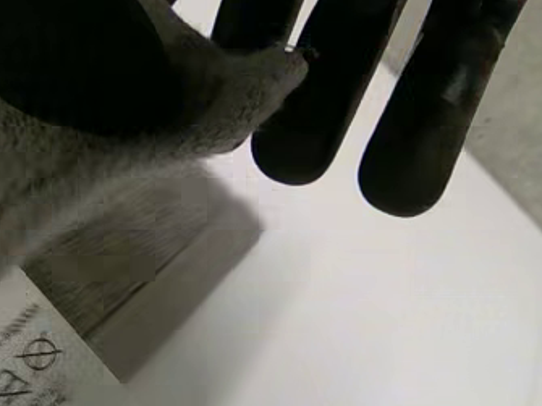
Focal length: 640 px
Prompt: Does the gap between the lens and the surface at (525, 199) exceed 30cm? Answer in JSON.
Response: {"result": true}

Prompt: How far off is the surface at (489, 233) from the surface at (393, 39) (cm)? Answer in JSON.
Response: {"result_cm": 20.8}

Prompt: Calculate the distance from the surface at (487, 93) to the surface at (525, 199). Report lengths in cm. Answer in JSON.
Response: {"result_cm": 10.4}

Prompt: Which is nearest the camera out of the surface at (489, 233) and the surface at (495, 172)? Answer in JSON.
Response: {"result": "surface at (489, 233)"}

